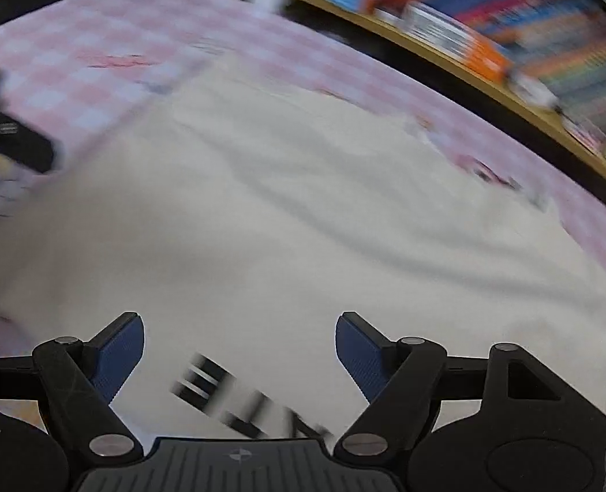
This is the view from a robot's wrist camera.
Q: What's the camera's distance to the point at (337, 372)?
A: It's roughly 0.227 m from the lens.
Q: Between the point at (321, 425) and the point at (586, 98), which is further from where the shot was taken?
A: I'd go with the point at (586, 98).
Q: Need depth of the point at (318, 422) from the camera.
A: About 0.205 m.
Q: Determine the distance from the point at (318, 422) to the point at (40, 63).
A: Roughly 0.373 m.
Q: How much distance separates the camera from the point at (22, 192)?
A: Depth: 0.229 m.
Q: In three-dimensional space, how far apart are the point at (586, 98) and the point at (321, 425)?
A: Close to 0.580 m.
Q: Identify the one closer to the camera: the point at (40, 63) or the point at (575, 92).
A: That would be the point at (40, 63).
